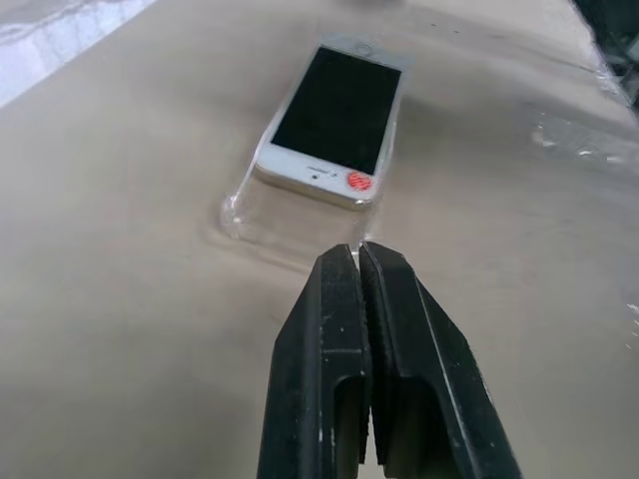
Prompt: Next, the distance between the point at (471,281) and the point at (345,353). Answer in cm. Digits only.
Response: 10.1

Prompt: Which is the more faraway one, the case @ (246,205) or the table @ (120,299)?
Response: case

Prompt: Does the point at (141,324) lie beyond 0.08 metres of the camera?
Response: Yes

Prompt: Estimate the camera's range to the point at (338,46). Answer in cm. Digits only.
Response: 23.0

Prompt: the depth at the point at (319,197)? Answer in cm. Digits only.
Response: 15.7

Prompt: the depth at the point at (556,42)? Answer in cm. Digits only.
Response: 34.2

